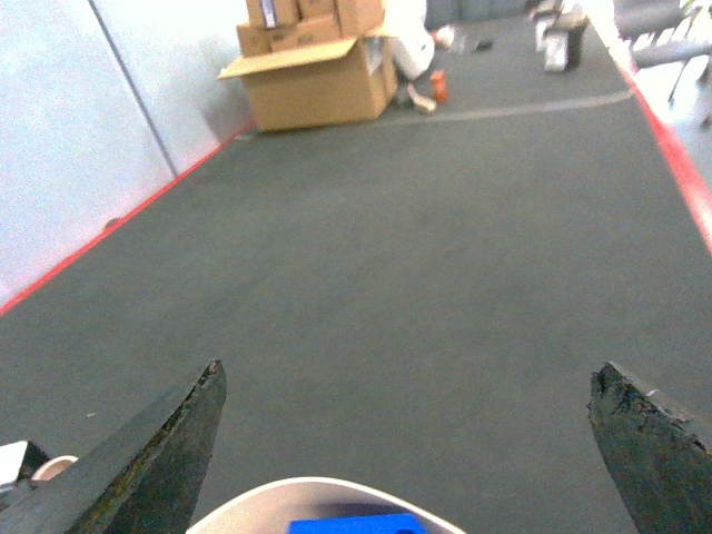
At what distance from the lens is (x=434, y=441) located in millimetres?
475

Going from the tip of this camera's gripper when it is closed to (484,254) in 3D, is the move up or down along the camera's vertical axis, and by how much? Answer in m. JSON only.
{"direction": "up", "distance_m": 0.057}

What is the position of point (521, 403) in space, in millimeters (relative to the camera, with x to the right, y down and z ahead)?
(173, 143, 493)

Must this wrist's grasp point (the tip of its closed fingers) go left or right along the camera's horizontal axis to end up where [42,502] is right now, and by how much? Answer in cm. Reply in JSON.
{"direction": "left", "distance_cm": 5.3}

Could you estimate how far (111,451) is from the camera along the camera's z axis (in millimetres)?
69

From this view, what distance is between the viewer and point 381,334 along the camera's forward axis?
62.7 centimetres

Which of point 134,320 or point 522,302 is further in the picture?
point 134,320

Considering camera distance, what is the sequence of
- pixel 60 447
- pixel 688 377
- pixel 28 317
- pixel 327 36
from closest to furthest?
pixel 688 377
pixel 60 447
pixel 28 317
pixel 327 36

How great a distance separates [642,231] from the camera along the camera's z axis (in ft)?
2.296

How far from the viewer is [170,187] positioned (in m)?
1.320

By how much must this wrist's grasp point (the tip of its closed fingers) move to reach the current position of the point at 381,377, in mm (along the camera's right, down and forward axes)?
(11, 107, 460)

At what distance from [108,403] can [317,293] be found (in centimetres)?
34.0

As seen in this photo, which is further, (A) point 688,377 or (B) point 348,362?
(B) point 348,362

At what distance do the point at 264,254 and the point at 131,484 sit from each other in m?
0.833

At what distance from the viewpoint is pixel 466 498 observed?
41.9 centimetres

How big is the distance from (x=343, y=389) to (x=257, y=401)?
111mm

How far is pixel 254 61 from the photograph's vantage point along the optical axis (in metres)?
1.415

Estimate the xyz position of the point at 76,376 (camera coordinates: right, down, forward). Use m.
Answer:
(-0.444, 0.157, 0.681)

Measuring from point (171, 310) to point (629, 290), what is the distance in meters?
0.722

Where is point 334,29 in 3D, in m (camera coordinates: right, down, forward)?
(-0.091, -0.736, 1.329)

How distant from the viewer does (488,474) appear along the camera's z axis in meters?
0.434

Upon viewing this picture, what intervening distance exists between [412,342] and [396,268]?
0.180 m

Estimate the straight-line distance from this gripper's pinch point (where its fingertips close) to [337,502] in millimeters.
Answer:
225

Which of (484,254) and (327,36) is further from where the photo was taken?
(327,36)

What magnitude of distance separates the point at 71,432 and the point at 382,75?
1.324 m

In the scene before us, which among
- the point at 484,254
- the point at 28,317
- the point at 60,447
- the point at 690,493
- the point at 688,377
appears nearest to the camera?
the point at 690,493

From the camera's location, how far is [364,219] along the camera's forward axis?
917 millimetres
